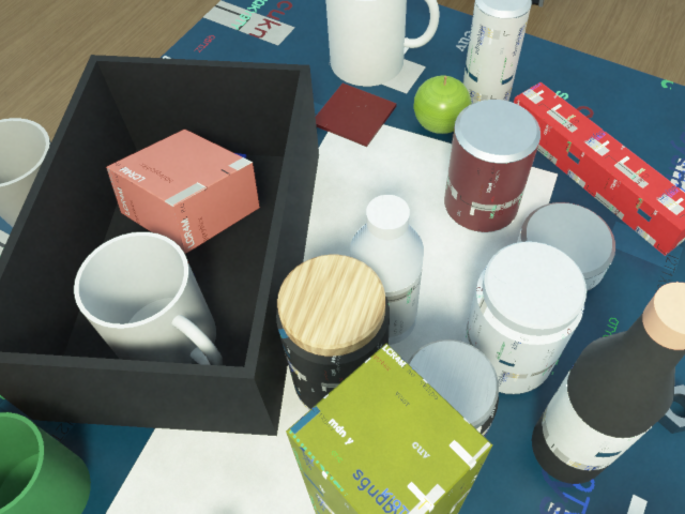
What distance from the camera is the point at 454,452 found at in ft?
0.972

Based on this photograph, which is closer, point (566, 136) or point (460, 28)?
point (566, 136)

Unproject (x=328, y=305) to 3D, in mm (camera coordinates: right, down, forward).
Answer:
(-9, 32, 434)

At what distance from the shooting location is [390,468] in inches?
11.56

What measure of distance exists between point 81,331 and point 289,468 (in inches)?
8.79

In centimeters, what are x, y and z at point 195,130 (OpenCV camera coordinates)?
(-14.8, -12.8, 66.5)

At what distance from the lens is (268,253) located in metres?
0.480

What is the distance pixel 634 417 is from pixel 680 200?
292 millimetres

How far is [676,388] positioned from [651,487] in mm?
83

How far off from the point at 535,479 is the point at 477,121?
297 millimetres

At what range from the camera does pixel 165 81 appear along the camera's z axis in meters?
0.613

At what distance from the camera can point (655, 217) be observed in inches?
23.16

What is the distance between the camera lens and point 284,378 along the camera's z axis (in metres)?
0.546

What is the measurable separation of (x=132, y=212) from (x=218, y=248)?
3.59 inches

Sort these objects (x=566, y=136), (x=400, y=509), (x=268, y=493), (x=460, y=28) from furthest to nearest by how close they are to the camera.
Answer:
(x=460, y=28)
(x=566, y=136)
(x=268, y=493)
(x=400, y=509)

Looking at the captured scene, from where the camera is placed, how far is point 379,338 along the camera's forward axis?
440 mm

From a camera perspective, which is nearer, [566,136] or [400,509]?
[400,509]

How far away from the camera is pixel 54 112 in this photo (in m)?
1.791

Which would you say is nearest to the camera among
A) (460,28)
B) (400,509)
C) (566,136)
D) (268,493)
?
(400,509)

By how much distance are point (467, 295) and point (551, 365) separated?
0.369 feet

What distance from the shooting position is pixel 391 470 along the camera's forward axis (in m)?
0.293

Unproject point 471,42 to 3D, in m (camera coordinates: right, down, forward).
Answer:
(0.130, -0.216, 0.649)
